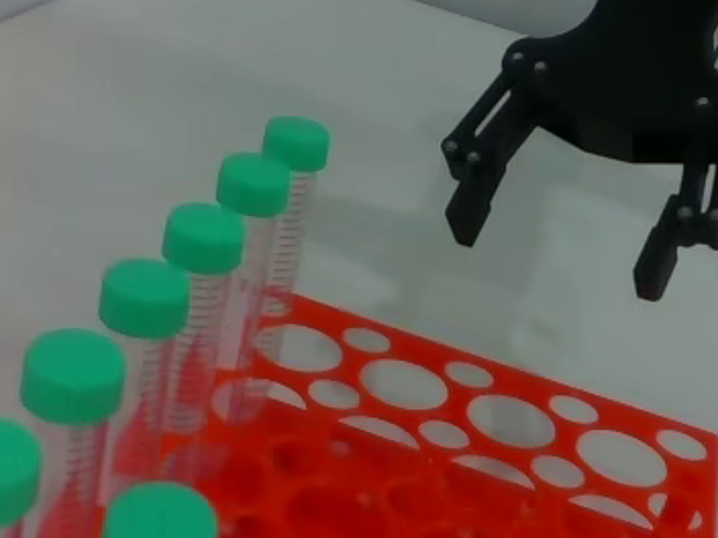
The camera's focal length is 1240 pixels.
the surface at x=541, y=98 depth value	17.2 inches
the surface at x=374, y=29 camera depth	33.2 inches
foreground pick, the surface at x=594, y=288 vs the surface at x=198, y=447	the surface at x=198, y=447
extra depth of the surface at x=151, y=27 over the surface at x=513, y=323	8.1 inches
estimated depth of the surface at x=349, y=141	26.7 inches
